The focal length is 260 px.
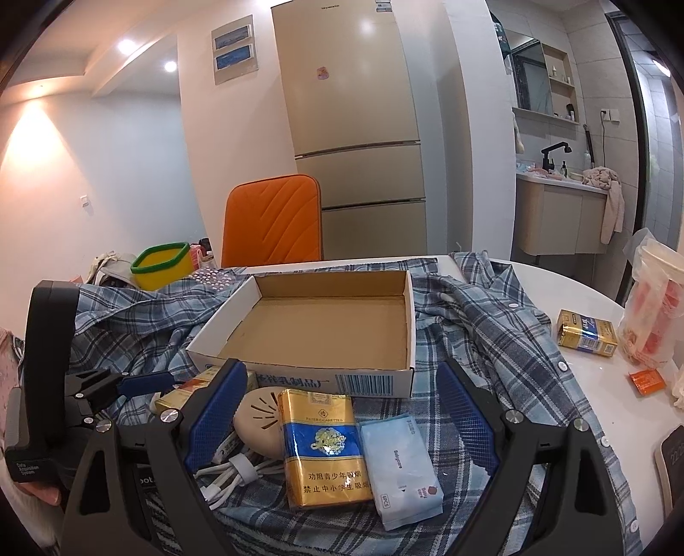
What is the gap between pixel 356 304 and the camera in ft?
1.19

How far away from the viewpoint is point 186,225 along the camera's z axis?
9.421 feet

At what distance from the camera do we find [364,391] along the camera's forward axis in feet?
0.70

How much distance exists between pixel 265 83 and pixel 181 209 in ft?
7.27

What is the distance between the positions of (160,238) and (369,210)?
2.71 m

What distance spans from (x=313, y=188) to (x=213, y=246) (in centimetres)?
157.1

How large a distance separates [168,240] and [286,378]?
3.25m

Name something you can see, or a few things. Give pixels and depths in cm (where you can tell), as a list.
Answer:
- blue-and-gold cigarette pack [325,448]: 14.8 cm
- white cable [230,469]
- empty cardboard box [325,325]: 33.0 cm
- orange sachet [647,380]
- light blue tissue pack [402,458]: 14.5 cm
- blue plaid shirt [491,325]: 23.3 cm

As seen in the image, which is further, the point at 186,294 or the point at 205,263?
the point at 205,263

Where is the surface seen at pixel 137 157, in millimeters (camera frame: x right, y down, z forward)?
(-2285, -1466, 1989)

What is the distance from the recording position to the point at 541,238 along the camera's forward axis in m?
1.07

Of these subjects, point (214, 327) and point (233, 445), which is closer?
point (233, 445)

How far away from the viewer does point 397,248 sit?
3.721 ft

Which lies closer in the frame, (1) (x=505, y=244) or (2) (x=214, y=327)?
(2) (x=214, y=327)

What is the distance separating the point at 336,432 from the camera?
0.16 metres

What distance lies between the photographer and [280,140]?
54.76 inches

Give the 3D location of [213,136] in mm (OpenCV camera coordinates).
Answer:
(-856, -1018, 1386)

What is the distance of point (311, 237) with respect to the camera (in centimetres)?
54.0
